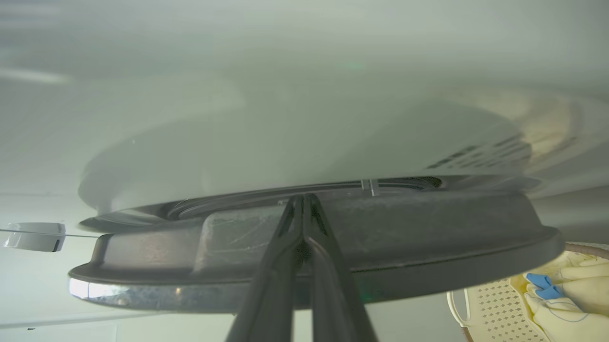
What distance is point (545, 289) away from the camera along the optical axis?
1.072 ft
